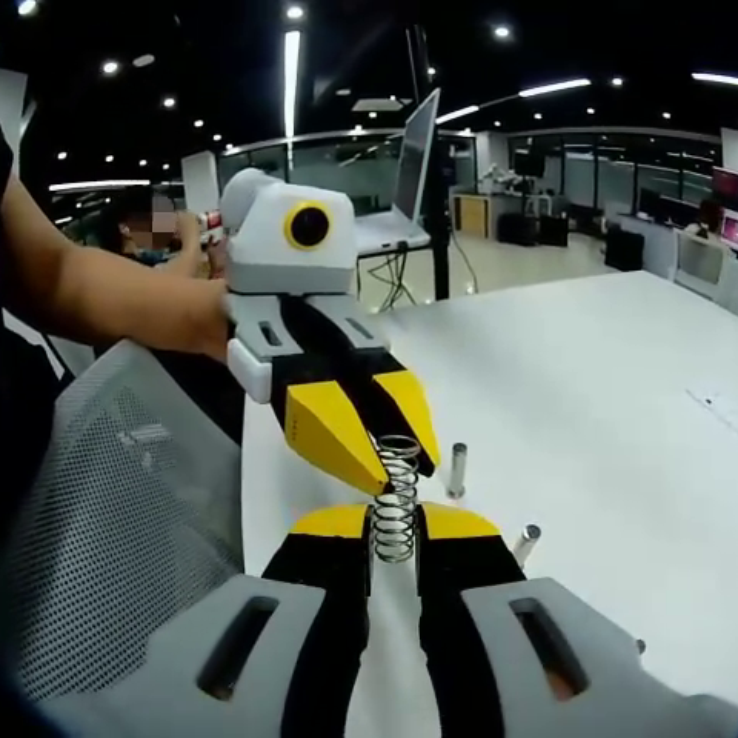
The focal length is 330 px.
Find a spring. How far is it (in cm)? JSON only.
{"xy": [392, 523], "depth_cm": 11.0}
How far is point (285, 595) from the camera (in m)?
0.053
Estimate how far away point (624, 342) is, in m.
0.450
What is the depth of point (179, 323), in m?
0.238
